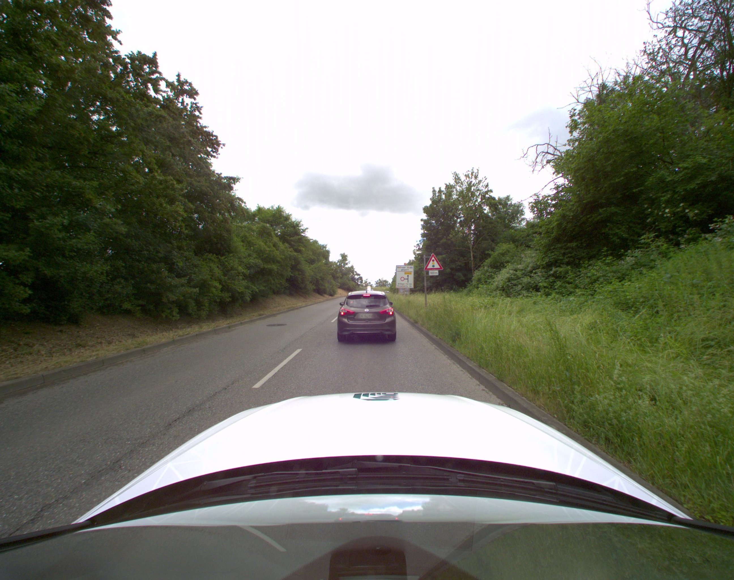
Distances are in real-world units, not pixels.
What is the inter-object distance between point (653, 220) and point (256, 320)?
1785 centimetres

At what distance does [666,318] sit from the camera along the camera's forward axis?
4.94 metres

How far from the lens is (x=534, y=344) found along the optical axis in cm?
361

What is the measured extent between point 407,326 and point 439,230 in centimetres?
2396

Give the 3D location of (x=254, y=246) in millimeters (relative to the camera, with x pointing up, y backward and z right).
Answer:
(2478, -16394, -7011)

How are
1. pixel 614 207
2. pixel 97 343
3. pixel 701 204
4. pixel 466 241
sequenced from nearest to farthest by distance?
pixel 97 343 < pixel 701 204 < pixel 614 207 < pixel 466 241

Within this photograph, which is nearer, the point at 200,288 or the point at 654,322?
the point at 654,322

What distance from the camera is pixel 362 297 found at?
8.28 meters

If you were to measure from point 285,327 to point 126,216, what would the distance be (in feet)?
19.8

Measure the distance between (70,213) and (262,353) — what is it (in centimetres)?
515

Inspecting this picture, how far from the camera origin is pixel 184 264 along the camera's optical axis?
11.0 metres

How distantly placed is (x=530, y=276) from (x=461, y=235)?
17664 millimetres

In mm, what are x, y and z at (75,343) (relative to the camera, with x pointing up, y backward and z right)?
(-1316, -6683, -7217)

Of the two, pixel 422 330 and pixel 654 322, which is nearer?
pixel 654 322

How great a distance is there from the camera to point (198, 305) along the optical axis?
454 inches

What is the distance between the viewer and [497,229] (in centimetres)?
3166

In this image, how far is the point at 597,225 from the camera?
1312 centimetres

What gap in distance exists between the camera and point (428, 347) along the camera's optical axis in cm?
728

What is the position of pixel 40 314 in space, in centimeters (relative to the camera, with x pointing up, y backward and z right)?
(-66, -690, -834)

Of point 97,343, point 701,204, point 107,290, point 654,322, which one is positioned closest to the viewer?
point 654,322

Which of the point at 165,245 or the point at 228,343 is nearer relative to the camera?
the point at 228,343

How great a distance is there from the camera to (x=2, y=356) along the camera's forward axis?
211 inches

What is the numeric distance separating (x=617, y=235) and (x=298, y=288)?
28.1 metres
